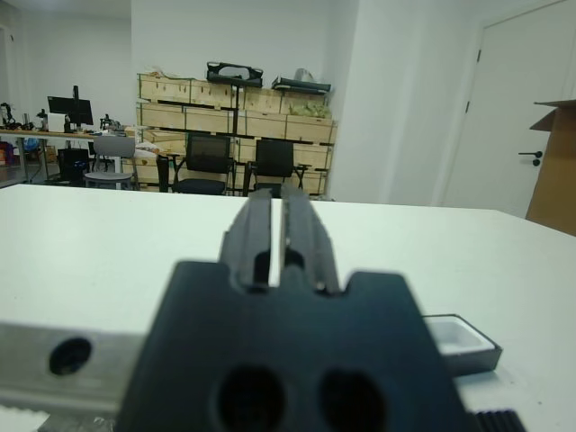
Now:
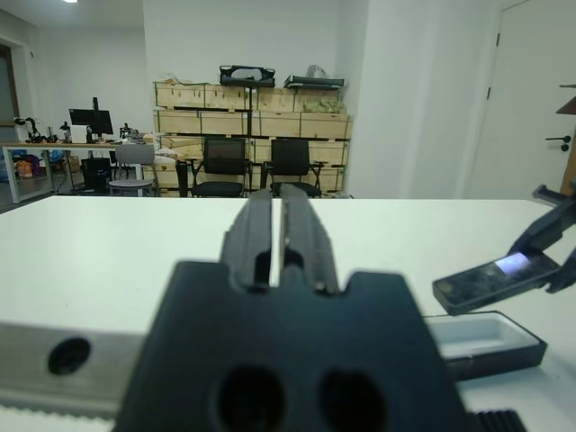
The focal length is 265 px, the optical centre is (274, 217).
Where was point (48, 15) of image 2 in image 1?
[32, 0]
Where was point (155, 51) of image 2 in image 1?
[141, 43]
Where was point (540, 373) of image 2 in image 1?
[494, 377]
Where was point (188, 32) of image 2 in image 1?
[176, 26]
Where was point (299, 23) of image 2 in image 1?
[289, 26]
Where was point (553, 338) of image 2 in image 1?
[510, 344]
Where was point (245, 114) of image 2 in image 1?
[231, 113]
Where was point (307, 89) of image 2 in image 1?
[294, 92]
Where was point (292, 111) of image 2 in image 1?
[278, 112]
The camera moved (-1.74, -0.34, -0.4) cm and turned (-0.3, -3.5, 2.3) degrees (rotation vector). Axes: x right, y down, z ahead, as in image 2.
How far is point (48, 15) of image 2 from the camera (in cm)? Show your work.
In image 1: (32, 0)
Lens distortion: too large to triangulate
Estimated depth ≈ 332.7 cm
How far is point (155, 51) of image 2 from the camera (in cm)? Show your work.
In image 1: (141, 43)
Lens distortion: small
With the camera's turn undone = (141, 43) rotated by (0.3, 3.5, -2.3) degrees = (154, 51)
Disparity in x = 154 - 155 = -1 px, too small to triangulate
Estimated depth ≈ 317.3 cm
